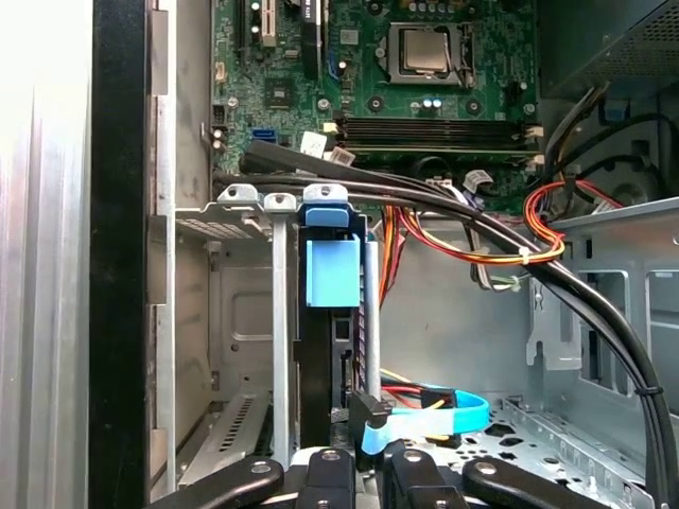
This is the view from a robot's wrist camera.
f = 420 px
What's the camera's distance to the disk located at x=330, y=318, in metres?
about 0.167 metres
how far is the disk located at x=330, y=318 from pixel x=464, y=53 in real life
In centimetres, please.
about 25.0 centimetres
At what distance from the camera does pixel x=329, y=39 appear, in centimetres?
about 31.0 centimetres
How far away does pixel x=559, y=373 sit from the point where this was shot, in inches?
about 11.7 inches
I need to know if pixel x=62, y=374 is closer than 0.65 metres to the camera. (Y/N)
Y
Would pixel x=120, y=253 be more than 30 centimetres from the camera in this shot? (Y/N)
N
